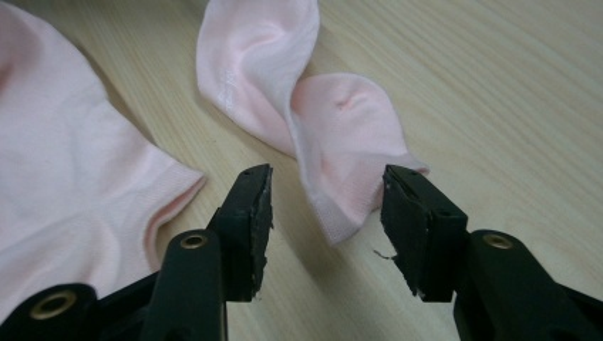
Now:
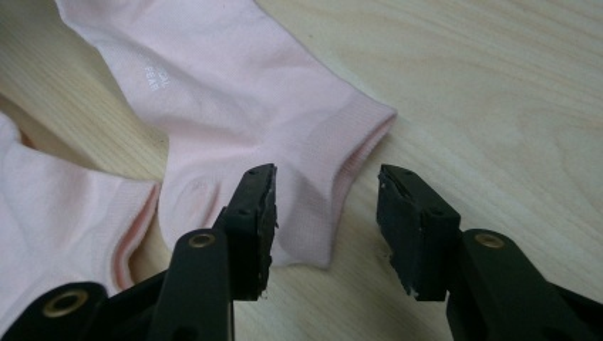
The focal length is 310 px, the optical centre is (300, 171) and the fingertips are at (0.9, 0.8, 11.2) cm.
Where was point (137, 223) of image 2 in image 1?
[177, 201]
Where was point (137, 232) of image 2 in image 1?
[174, 208]
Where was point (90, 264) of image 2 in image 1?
[123, 220]
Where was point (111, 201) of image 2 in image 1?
[160, 175]
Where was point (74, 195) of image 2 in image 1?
[131, 158]
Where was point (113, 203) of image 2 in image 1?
[161, 177]
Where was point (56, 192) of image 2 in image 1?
[119, 151]
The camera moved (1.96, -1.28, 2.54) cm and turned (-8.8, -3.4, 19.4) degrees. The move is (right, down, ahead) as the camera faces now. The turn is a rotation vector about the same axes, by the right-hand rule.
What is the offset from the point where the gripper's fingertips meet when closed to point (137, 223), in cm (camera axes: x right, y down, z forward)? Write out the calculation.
Same point in image 1: (177, 201)
Lens distortion: small
Without the rotation = (177, 201) rotated by (8.8, 3.4, -19.4) degrees = (207, 189)
Parallax in x = 207 - 137 = 70 px
Pixels from centre = 207 - 300 = -93 px
Depth = (focal length * move right - pixels from centre * move ahead) / parallax = (310 * 1.96 - (-93) * 2.54) / 70 = (607.6 - (-236.22)) / 70 = 843.82 / 70 = 12.1 cm
Right of the camera = (x - centre x) * depth / focal length = (137 - 300) * 12.1 / 310 = -6.4 cm
Down from the camera = (y - centre y) * depth / focal length = (223 - 171) * 12.1 / 310 = 2.0 cm
Offset = (right, down, depth) - fingertips = (-6.4, 2.0, 12.1) - (0.9, 0.8, 11.2) = (-7.3, 1.2, 0.9) cm
Would closing now pinch that exact spot? no
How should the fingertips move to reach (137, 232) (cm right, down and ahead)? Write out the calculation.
Same point in image 1: (174, 208)
Lens distortion: small
Without the rotation = (174, 208) rotated by (8.8, 3.4, -19.4) degrees = (207, 196)
Parallax in x = 207 - 137 = 70 px
Pixels from centre = 207 - 300 = -93 px
Depth = (focal length * move right - pixels from centre * move ahead) / parallax = (310 * 1.96 - (-93) * 2.54) / 70 = (607.6 - (-236.22)) / 70 = 843.82 / 70 = 12.1 cm
Right of the camera = (x - centre x) * depth / focal length = (137 - 300) * 12.1 / 310 = -6.4 cm
Down from the camera = (y - centre y) * depth / focal length = (232 - 171) * 12.1 / 310 = 2.4 cm
Offset = (right, down, depth) - fingertips = (-6.4, 2.4, 12.1) - (0.9, 0.8, 11.2) = (-7.3, 1.6, 0.9) cm
Would closing now pinch that exact spot? no
